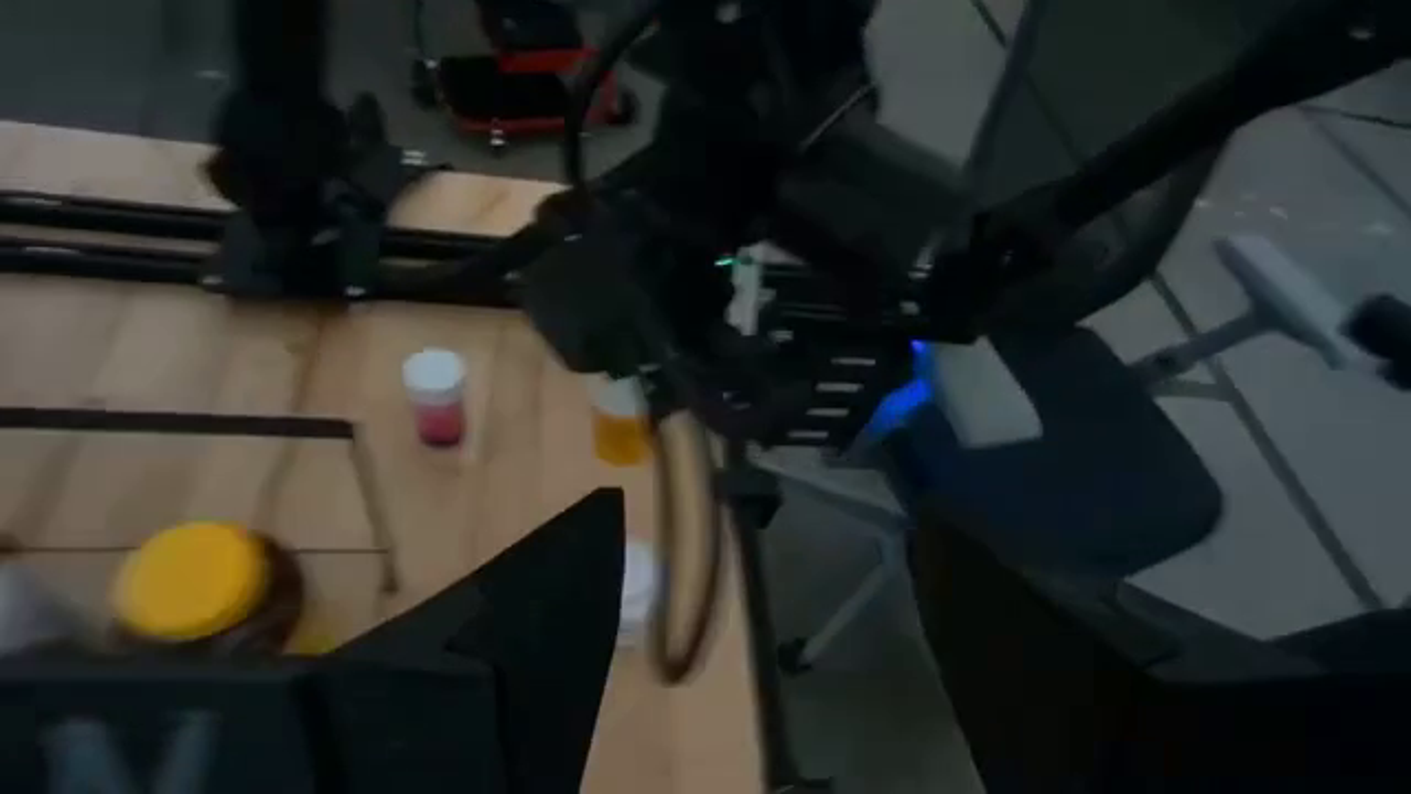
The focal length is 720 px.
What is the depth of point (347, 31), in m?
2.28
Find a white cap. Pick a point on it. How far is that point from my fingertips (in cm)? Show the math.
Where the fingertips would meet: at (776, 528), depth ≈ 11.0 cm
White cap: at (433, 371), depth ≈ 49.2 cm
Ahead = object depth − fingertip depth = 49.2 − 11.0 = 38.2 cm
Right of the fingertips ≈ -20.1 cm
Down from the fingertips ≈ -4.1 cm
Straight-line distance = √(ahead² + right² + down²) = √(38.2² + (-20.1)² + (-4.1)²) = 43.4 cm
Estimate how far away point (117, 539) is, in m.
0.45
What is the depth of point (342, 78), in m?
2.14
